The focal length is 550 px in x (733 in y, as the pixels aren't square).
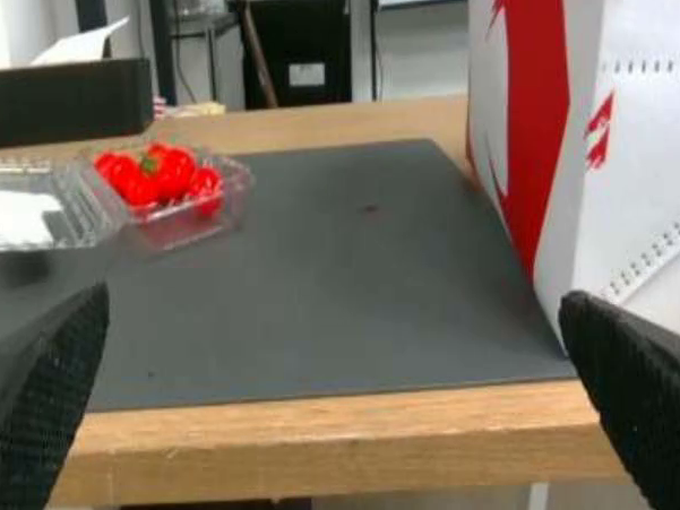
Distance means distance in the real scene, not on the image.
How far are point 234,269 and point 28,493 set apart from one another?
0.28 meters

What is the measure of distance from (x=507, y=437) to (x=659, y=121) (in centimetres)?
11.1

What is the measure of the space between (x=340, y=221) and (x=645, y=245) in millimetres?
223

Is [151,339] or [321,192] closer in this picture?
[151,339]

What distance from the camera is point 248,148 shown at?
0.64 meters

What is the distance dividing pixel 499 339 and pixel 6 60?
775 mm

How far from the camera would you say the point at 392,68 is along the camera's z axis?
285.2cm

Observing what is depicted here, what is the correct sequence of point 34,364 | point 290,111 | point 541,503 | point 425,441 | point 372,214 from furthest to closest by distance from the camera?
point 541,503
point 290,111
point 372,214
point 425,441
point 34,364

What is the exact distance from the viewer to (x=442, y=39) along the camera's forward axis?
9.202ft

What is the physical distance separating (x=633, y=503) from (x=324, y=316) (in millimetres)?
1357

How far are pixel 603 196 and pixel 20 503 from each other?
0.748 feet

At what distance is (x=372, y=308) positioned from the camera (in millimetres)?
308

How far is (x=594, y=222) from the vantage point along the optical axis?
0.24 metres

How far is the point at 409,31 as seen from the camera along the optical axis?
109.81 inches

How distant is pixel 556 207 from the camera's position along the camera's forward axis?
0.26m

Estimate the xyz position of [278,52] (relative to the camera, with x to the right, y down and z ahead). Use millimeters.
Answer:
(-312, -766, 2800)

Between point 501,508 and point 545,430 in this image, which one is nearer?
point 545,430

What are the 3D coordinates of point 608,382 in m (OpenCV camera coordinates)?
(0.052, 0.019, 0.111)

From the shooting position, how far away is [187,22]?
1.85 metres

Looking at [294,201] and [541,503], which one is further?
[541,503]

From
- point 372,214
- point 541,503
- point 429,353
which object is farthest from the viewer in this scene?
point 541,503

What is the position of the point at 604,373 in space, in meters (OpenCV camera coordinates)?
(0.052, 0.018, 0.112)

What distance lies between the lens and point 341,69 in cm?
282.0
